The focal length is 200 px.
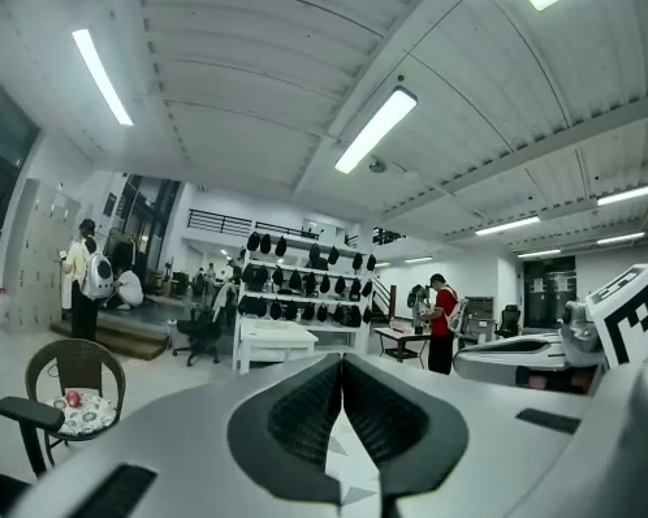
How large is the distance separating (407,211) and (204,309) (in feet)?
11.525

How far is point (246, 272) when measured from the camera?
2.366 meters

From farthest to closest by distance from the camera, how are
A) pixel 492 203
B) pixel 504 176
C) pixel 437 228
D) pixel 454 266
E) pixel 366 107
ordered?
pixel 454 266 > pixel 437 228 > pixel 492 203 > pixel 504 176 > pixel 366 107

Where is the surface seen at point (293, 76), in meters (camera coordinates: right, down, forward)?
(-0.286, -1.548, 1.308)

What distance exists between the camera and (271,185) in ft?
10.439

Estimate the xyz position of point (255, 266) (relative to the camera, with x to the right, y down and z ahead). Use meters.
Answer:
(-0.867, 0.092, 2.447)

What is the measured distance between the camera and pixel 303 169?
2.756m

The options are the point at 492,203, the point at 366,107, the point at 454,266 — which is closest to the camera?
the point at 366,107

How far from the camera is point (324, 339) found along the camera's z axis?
10.901 feet

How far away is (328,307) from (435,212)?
8.745 feet

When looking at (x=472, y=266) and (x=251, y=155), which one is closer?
(x=251, y=155)

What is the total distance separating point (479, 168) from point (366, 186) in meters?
1.665

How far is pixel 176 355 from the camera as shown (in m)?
2.103

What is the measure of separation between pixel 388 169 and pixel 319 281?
1.836m

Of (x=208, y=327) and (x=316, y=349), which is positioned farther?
(x=316, y=349)

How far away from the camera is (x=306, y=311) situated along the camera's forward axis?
103.84 inches

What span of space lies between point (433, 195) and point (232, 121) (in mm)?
2935

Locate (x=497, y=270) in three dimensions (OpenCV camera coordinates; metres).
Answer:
(4.293, 0.287, 3.858)

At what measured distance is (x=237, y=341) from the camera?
223.7 centimetres

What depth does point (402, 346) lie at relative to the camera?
225.5 centimetres

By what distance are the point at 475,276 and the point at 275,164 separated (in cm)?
526.3

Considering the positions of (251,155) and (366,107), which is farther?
(251,155)

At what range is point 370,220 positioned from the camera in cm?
369.6
